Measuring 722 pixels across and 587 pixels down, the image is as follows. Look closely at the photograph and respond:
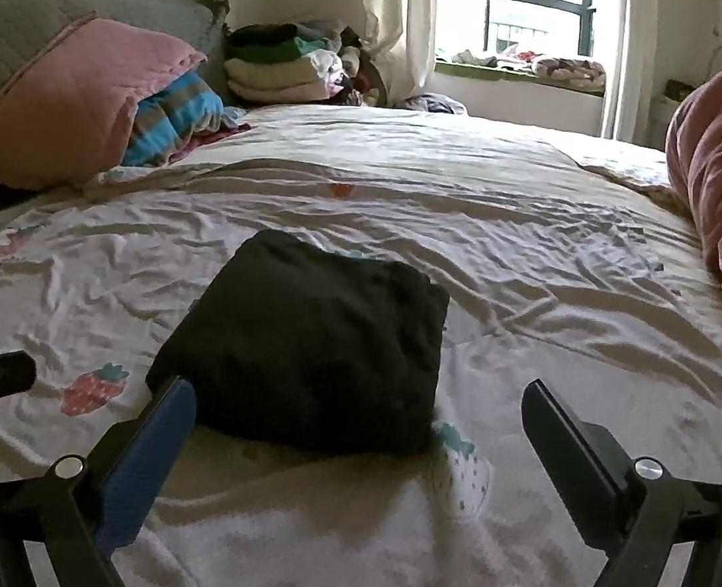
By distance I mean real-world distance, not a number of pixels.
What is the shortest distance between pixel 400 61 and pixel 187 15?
1399 millimetres

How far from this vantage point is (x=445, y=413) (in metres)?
0.28

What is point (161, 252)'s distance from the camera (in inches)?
19.43

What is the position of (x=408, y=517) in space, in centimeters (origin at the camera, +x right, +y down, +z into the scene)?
(2.8, 13.2, 21.3)

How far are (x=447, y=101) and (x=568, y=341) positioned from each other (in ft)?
7.71

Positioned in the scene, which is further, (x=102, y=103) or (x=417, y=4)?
(x=417, y=4)

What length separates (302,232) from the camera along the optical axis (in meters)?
0.55

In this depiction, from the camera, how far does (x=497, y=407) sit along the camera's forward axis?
0.29 m

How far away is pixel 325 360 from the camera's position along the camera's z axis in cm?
27.0

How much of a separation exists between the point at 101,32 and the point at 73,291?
87.5 centimetres

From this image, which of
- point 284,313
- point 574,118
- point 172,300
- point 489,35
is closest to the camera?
point 284,313

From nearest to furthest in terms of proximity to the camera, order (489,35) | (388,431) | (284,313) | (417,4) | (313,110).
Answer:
(388,431)
(284,313)
(313,110)
(417,4)
(489,35)

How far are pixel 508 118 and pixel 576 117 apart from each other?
0.52 m

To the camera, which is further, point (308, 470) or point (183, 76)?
point (183, 76)

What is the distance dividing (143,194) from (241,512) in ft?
2.10

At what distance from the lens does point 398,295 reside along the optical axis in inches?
14.02

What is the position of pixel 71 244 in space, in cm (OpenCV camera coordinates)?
(-43.8, -6.8, 49.7)

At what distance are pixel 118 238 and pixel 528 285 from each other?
0.55 meters

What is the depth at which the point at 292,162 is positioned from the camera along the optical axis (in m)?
0.76

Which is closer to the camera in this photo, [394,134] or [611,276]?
[611,276]

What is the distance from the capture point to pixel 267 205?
24.64 inches

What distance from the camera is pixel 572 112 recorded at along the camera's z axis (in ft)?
7.88

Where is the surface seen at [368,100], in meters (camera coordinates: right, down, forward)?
(0.044, -1.127, 2.194)
